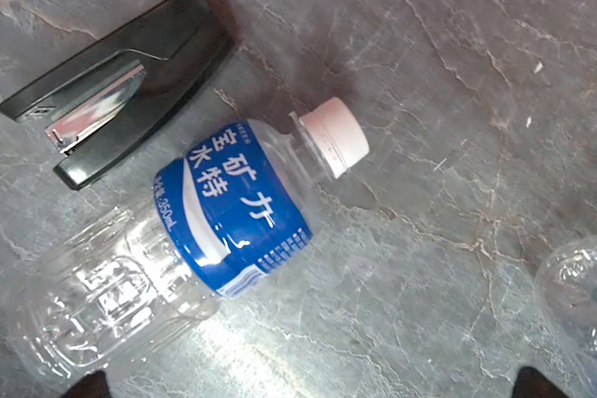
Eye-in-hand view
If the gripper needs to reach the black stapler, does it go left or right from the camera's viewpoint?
left
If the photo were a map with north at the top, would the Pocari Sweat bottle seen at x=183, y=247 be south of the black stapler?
yes
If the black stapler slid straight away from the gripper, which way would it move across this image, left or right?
left
